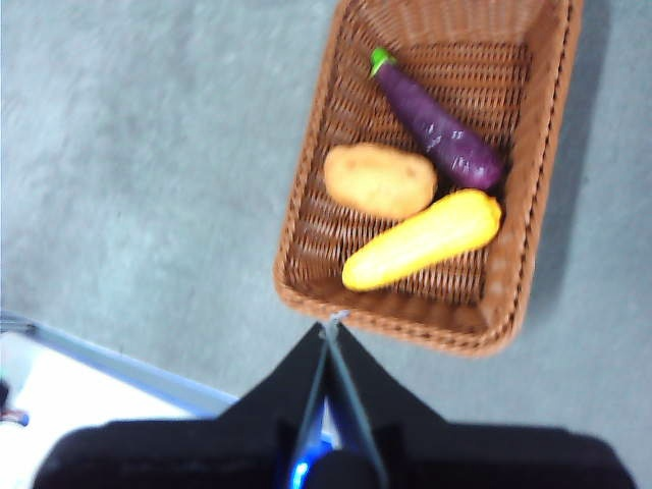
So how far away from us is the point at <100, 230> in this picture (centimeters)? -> 55.0 cm.
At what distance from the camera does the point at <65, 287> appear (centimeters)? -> 55.4 cm.
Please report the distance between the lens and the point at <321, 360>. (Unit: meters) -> 0.104 m.
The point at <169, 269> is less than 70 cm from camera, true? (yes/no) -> Yes.
